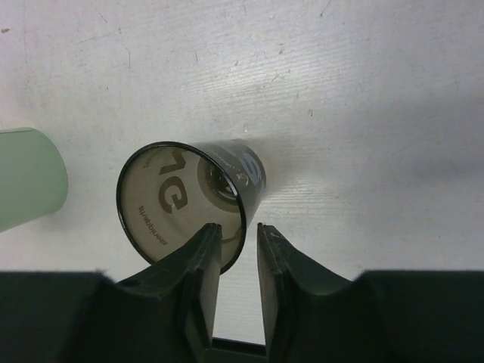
In the direction the gripper is pointing, how far off is the cup seen at (32, 168)?
[A] 12.0cm
[B] 5.6cm
[C] 8.2cm
[D] 3.8cm
A
Figure out whether the cup seen at (32, 168) lies left or right of the hand.
[A] right
[B] left
B
